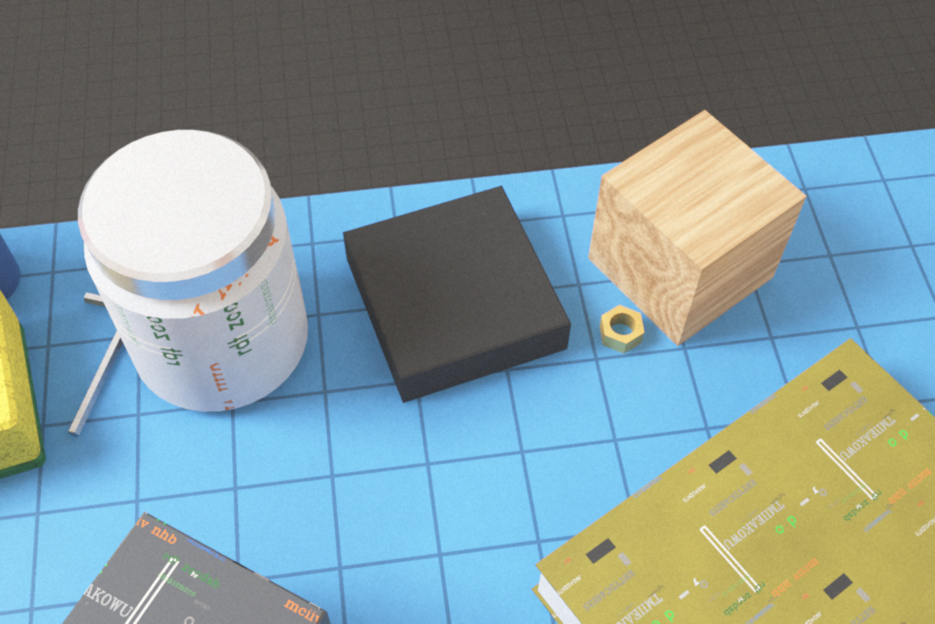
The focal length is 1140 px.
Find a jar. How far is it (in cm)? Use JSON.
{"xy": [196, 268], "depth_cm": 37.3}
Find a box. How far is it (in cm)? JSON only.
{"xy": [455, 293], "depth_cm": 45.6}
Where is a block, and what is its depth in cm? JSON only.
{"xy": [692, 225], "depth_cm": 43.1}
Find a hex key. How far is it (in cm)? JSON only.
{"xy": [98, 375], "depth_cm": 45.4}
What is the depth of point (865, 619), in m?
0.381
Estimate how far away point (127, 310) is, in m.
0.389
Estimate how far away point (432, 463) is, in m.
0.439
